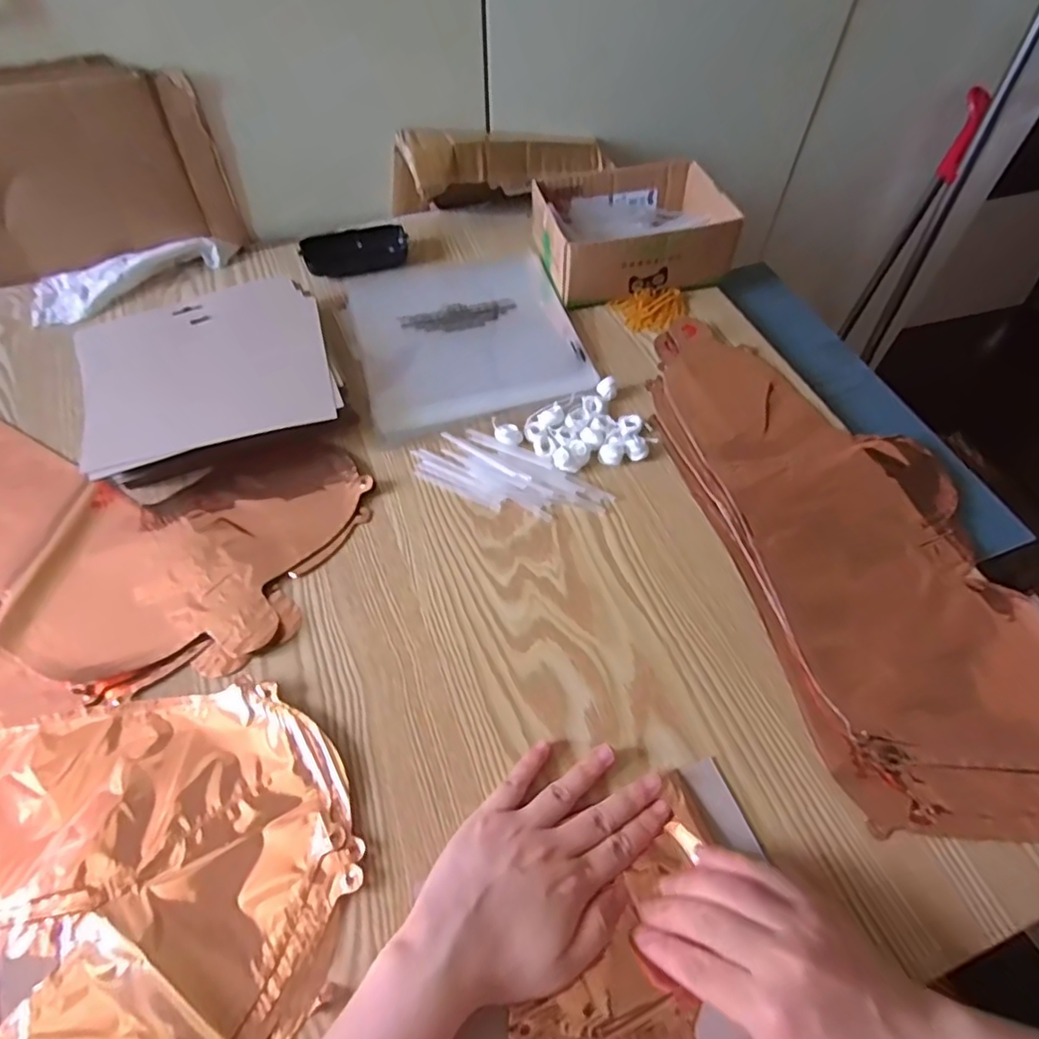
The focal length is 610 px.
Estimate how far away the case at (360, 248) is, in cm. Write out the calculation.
Opposite edges: (303, 260), (408, 242)
Physical size ≈ 11.4 cm
Size in the image = √((408 - 303)² + (260 - 242)²) = 107 px
Distance = focal length · physical size / size in the image = 610 · 11.4 / 107 = 65.0 cm
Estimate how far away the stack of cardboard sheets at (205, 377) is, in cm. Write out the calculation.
Opposite edges: (83, 408), (325, 346)
Physical size ≈ 21.8 cm
Size in the image = √((325 - 83)² + (408 - 346)²) = 250 px
Distance = focal length · physical size / size in the image = 610 · 21.8 / 250 = 53.2 cm
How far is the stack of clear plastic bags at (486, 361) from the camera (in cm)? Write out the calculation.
Opposite edges: (361, 366), (568, 315)
Physical size ≈ 20.7 cm
Size in the image = √((568 - 361)² + (366 - 315)²) = 213 px
Distance = focal length · physical size / size in the image = 610 · 20.7 / 213 = 59.3 cm
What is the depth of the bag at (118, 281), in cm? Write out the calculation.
Opposite edges: (30, 310), (238, 249)
Physical size ≈ 22.0 cm
Size in the image = √((238 - 30)² + (310 - 249)²) = 217 px
Distance = focal length · physical size / size in the image = 610 · 22.0 / 217 = 61.8 cm
